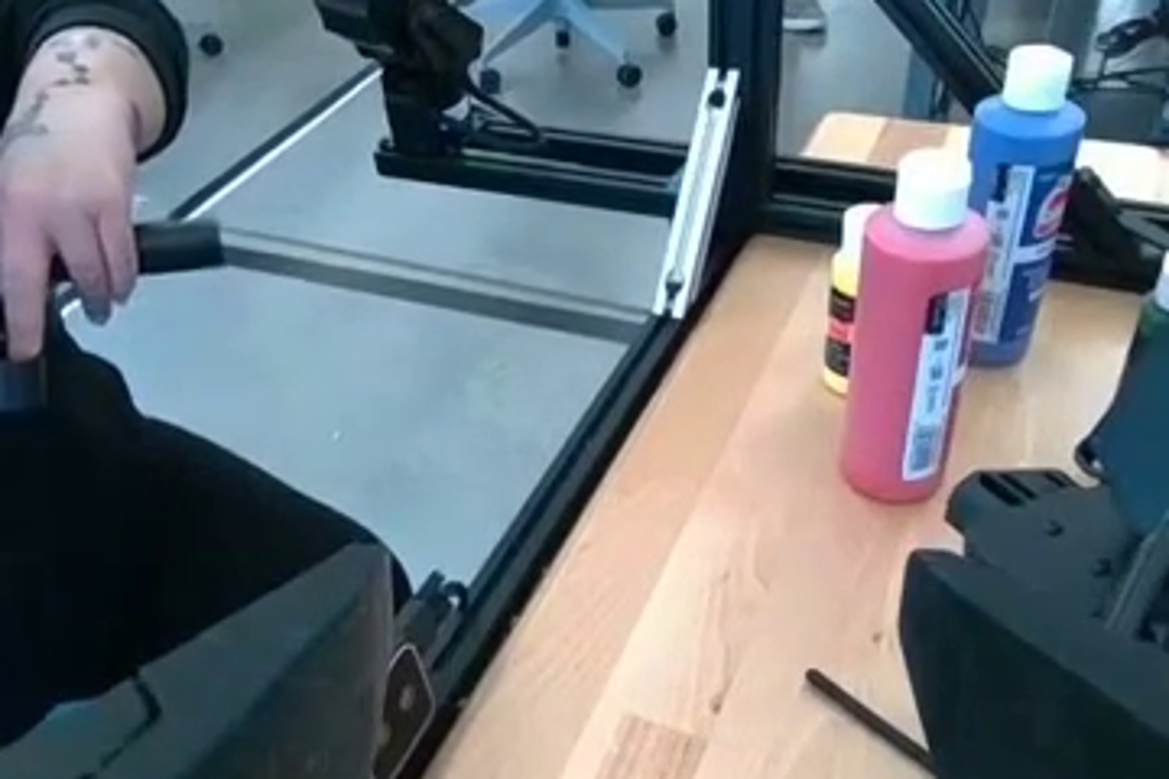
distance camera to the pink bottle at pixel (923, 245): 41.2cm
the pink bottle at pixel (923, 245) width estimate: 4.1cm
